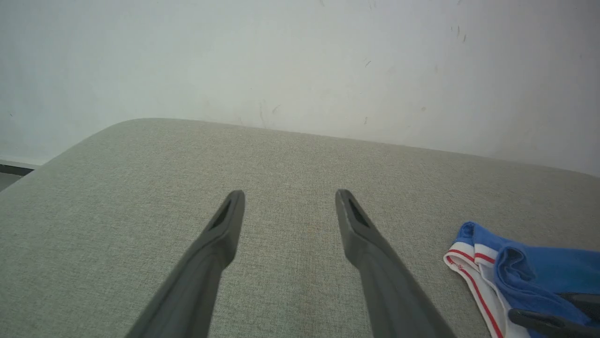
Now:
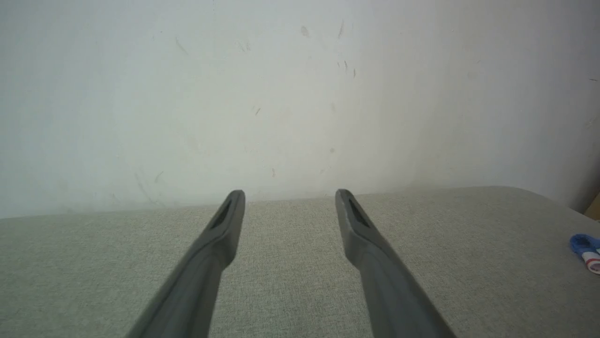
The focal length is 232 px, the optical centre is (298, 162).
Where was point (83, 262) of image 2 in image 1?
[252, 147]
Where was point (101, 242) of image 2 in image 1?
[257, 140]
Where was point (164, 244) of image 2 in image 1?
[300, 148]
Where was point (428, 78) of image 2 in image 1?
[537, 53]
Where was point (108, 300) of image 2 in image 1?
[279, 168]
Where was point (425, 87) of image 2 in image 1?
[531, 62]
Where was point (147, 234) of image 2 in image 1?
[285, 141]
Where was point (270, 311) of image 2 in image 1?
[381, 193]
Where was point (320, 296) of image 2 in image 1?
[415, 194]
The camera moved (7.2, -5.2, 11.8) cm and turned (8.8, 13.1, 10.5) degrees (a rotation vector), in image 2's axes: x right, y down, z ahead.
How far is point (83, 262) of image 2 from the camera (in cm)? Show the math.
Same point in image 1: (252, 147)
Lens distortion: too large to triangulate
Estimated depth ~ 23.8 cm
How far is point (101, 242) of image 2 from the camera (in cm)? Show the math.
Same point in image 1: (257, 140)
Lens distortion: too large to triangulate
Estimated depth ~ 27.1 cm
